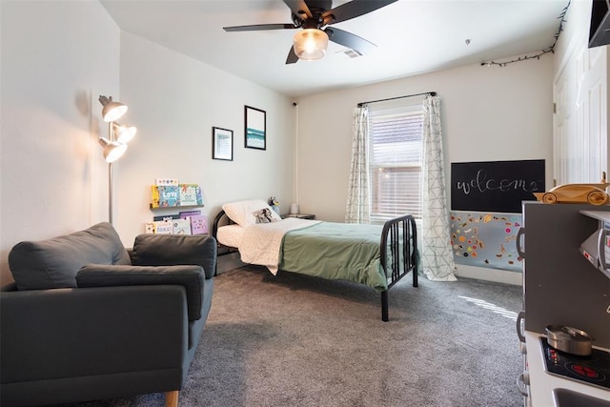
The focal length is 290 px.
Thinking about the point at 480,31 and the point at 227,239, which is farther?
the point at 227,239

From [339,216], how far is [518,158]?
2.41 m

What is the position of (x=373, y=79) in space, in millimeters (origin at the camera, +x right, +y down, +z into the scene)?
(959, -1744, 4070)

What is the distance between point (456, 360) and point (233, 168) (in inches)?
129

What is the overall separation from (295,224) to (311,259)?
2.57ft

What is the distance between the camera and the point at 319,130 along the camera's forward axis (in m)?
4.75

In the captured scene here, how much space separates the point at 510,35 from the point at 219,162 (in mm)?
3479

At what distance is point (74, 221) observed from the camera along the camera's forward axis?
6.79ft

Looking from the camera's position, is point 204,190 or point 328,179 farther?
point 328,179

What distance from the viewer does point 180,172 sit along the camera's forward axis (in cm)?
336

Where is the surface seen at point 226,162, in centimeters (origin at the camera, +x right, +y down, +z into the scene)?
(-106, -55, 390)

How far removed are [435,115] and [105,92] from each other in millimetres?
3567

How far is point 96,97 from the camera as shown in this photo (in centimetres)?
233

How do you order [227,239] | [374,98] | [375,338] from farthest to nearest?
[374,98] > [227,239] > [375,338]

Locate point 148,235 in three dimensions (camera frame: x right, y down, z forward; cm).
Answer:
(-118, 24, 218)

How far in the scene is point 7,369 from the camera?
3.92 feet

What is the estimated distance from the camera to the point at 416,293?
305 cm

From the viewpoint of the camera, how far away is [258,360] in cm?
186

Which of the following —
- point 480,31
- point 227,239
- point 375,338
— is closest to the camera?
point 375,338

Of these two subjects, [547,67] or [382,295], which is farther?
[547,67]

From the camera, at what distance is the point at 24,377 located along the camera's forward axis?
1205 mm

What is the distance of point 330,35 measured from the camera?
232 cm

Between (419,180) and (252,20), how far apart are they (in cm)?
279
